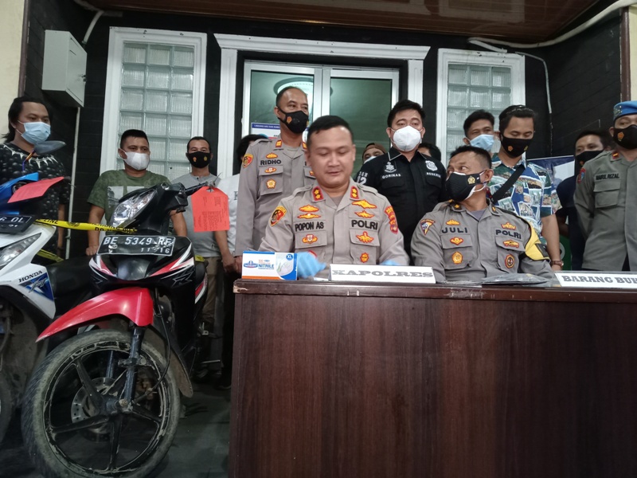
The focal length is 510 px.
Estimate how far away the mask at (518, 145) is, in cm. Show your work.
Edge pixels: (500, 142), (531, 142)
Physical size ≈ 14.7 cm
Size in the image = 531 - 500 = 31 px
Distance from the camera = focal length × physical size / size in the image = 510 × 14.7 / 31 = 241.8 cm
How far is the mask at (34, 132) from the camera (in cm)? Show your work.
Edge pixels: (21, 133), (50, 133)
Physical size ≈ 14.4 cm
Size in the image = 50 - 21 = 29 px
Distance from the camera = focal length × physical size / size in the image = 510 × 14.4 / 29 = 253.2 cm
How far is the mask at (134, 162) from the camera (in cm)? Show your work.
Edge pixels: (123, 159), (149, 159)
Physical size ≈ 15.5 cm
Size in the image = 149 - 123 = 26 px
Distance from the camera = focal length × physical size / size in the image = 510 × 15.5 / 26 = 304.0 cm
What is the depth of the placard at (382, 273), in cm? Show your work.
Edge pixels: (329, 273), (434, 275)
Physical size ≈ 30.5 cm
Size in the image = √((434 - 329)² + (275 - 273)²) = 105 px
Distance from the camera = focal length × physical size / size in the image = 510 × 30.5 / 105 = 148.1 cm
